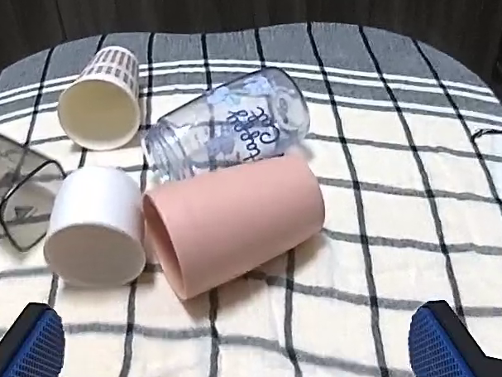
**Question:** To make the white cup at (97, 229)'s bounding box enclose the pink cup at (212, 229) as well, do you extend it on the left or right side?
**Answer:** right

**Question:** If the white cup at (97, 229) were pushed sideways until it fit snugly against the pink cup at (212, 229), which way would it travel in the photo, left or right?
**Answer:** right

